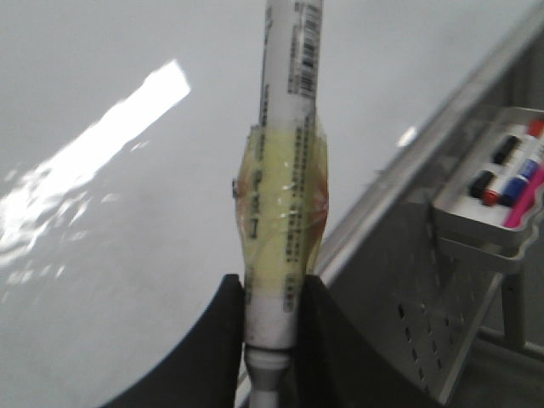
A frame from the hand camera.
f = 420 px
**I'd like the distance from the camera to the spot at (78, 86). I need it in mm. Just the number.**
219

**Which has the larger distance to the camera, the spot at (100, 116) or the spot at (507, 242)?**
spot at (507, 242)

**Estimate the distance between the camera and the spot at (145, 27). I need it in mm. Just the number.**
243

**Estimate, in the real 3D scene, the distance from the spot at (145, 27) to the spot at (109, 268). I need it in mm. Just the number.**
138

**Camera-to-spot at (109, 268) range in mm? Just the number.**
192

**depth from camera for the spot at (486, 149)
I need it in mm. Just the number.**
487

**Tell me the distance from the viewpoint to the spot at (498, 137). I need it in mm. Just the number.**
499

